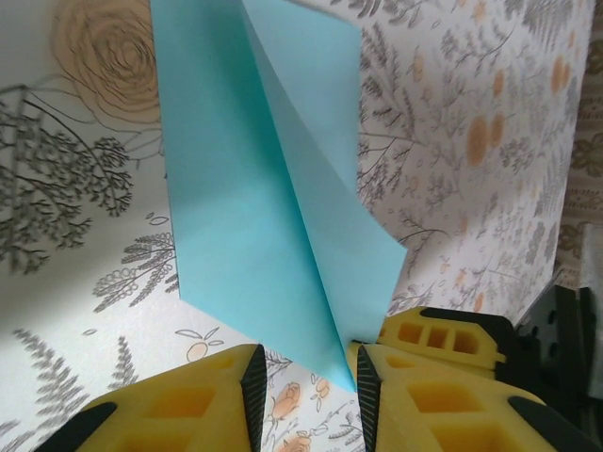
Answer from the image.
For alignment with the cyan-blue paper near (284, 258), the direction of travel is left.
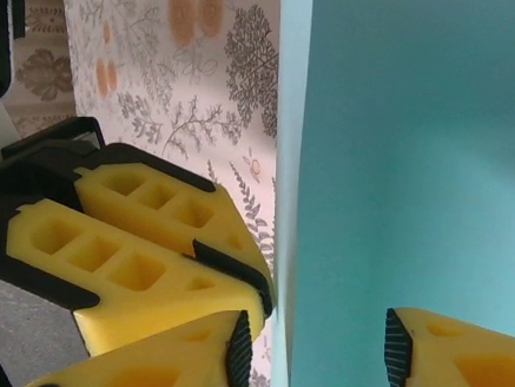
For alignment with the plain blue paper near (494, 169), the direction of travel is right.
